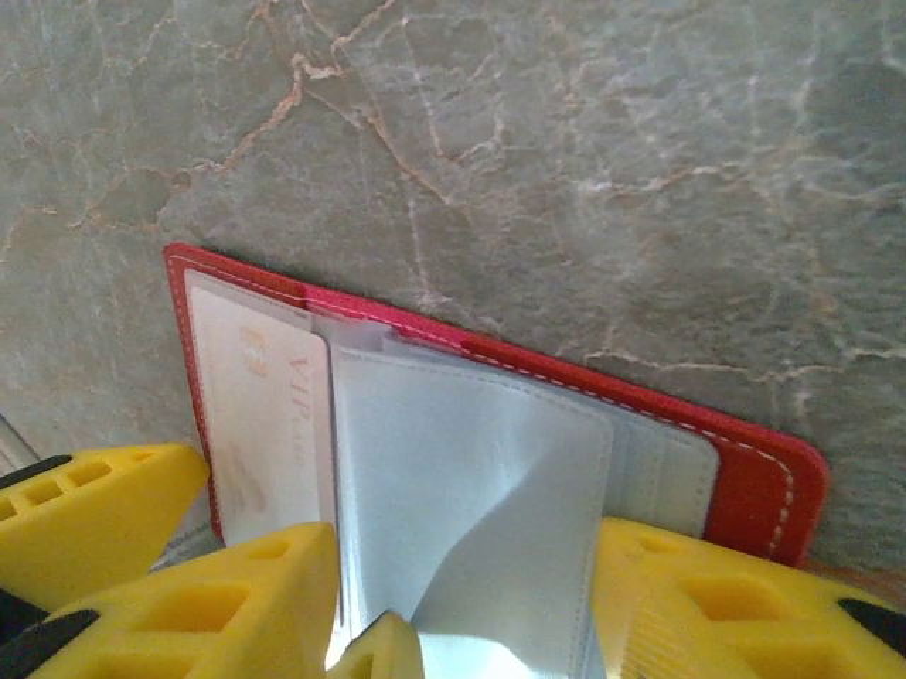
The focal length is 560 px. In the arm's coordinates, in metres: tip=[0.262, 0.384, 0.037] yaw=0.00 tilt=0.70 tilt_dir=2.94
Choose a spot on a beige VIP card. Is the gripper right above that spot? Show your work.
Beige VIP card: at (259, 357)
Spot straight below the gripper: (504, 506)
Gap right in the picture ≈ -0.072 m
Gap up in the picture ≈ 0.014 m
Picture right, in the arm's axes = (cos(yaw), sin(yaw)) = (cos(0.00), sin(0.00)) = (1.000, 0.000)
Picture up, in the arm's axes = (-sin(yaw), cos(yaw)) = (0.000, 1.000)
Move = gap right × picture right + gap up × picture up = -0.072 × (1.000, 0.000) + 0.014 × (0.000, 1.000) = (-0.072, 0.014) m
Target = tip + move = (0.262, 0.384) + (-0.072, 0.014) = (0.190, 0.398) m
Distance to move = √((-0.072)² + 0.014²) = 0.073 m
Lined up (within 0.02 m)? 0.073 ≥ 0.02, so no
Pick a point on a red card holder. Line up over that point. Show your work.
Red card holder: at (769, 495)
Spot straight below the gripper: (504, 506)
Gap right in the picture ≈ 0.040 m
Gap up in the picture ≈ 0.018 m
Picture right, in the arm's axes = (cos(yaw), sin(yaw)) = (cos(0.00), sin(0.00)) = (1.000, 0.000)
Picture up, in the arm's axes = (-sin(yaw), cos(yaw)) = (0.000, 1.000)
Move = gap right × picture right + gap up × picture up = 0.040 × (1.000, 0.000) + 0.018 × (0.000, 1.000) = (0.040, 0.018) m
Target = tip + move = (0.262, 0.384) + (0.040, 0.018) = (0.302, 0.402) m
Distance to move = √(0.040² + 0.018²) = 0.044 m
Lined up before the move (within 0.02 m)? 0.044 ≥ 0.02, so no
